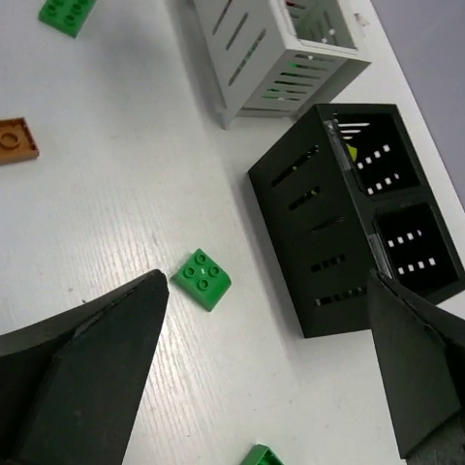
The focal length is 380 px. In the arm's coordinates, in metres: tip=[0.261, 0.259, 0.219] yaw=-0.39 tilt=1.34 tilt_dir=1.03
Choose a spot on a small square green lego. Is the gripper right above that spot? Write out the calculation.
Small square green lego: at (201, 276)
Where the gripper would land: (146, 341)
Offset right in the image ≈ 0.034 m
Offset up in the image ≈ 0.056 m
Image right, in the arm's axes = (cos(yaw), sin(yaw)) = (cos(-0.39), sin(-0.39)) = (0.925, -0.380)
Image up, in the arm's axes = (-sin(yaw), cos(yaw)) = (0.380, 0.925)
Move = offset right × image right + offset up × image up = 0.034 × (0.925, -0.380) + 0.056 × (0.380, 0.925) = (0.053, 0.039) m
New position = tip + move = (0.261, 0.259) + (0.053, 0.039) = (0.314, 0.298) m
Length of the move = √(0.053² + 0.039²) = 0.066 m
Lined up (within 0.02 m)? 0.066 ≥ 0.02, so no
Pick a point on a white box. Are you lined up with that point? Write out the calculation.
White box: at (285, 55)
Where the gripper would land: (146, 341)
Offset right in the image ≈ 0.054 m
Offset up in the image ≈ 0.227 m
Image right, in the arm's axes = (cos(yaw), sin(yaw)) = (cos(-0.39), sin(-0.39)) = (0.925, -0.380)
Image up, in the arm's axes = (-sin(yaw), cos(yaw)) = (0.380, 0.925)
Move = offset right × image right + offset up × image up = 0.054 × (0.925, -0.380) + 0.227 × (0.380, 0.925) = (0.136, 0.189) m
New position = tip + move = (0.261, 0.259) + (0.136, 0.189) = (0.397, 0.448) m
Length of the move = √(0.136² + 0.189²) = 0.233 m
Lined up (within 0.02 m)? 0.233 ≥ 0.02, so no
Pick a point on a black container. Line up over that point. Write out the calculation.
Black container: at (350, 207)
Where the gripper would land: (146, 341)
Offset right in the image ≈ 0.115 m
Offset up in the image ≈ 0.097 m
Image right, in the arm's axes = (cos(yaw), sin(yaw)) = (cos(-0.39), sin(-0.39)) = (0.925, -0.380)
Image up, in the arm's axes = (-sin(yaw), cos(yaw)) = (0.380, 0.925)
Move = offset right × image right + offset up × image up = 0.115 × (0.925, -0.380) + 0.097 × (0.380, 0.925) = (0.143, 0.046) m
New position = tip + move = (0.261, 0.259) + (0.143, 0.046) = (0.404, 0.305) m
Length of the move = √(0.143² + 0.046²) = 0.150 m
Lined up already (within 0.02 m)? 0.150 ≥ 0.02, so no
